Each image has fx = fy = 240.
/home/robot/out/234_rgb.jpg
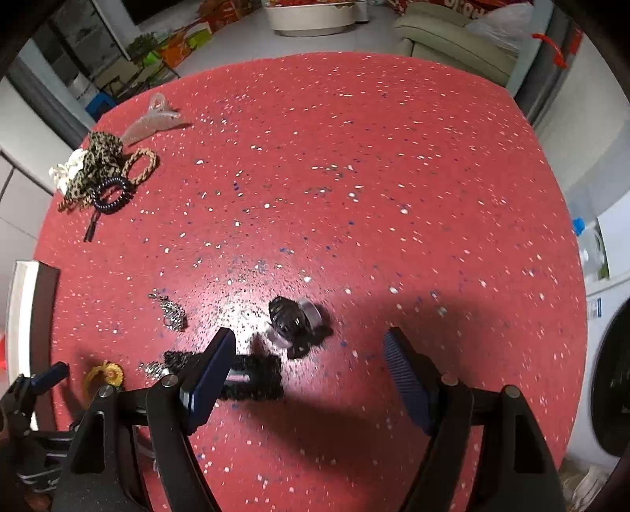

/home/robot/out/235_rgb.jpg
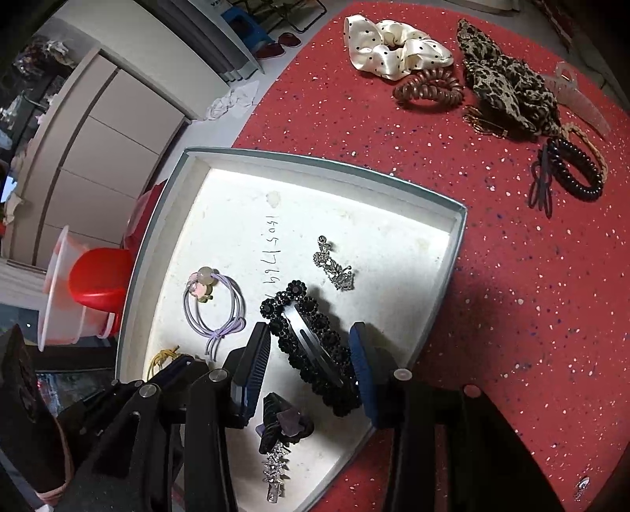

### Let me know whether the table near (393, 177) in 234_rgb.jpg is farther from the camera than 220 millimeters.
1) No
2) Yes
1

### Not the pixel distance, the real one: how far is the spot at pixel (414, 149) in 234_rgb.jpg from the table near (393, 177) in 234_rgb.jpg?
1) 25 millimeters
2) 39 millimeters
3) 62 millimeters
2

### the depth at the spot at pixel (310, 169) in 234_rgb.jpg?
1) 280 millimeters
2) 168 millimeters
2

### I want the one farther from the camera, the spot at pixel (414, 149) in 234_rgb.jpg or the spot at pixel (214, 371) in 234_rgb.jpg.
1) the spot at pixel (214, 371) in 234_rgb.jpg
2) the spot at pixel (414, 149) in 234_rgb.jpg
2

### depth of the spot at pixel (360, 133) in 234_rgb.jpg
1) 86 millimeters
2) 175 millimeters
2

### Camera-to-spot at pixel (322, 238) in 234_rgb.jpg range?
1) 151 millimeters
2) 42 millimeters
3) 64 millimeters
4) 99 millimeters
1

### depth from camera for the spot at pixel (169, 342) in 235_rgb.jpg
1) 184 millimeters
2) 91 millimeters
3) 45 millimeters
1

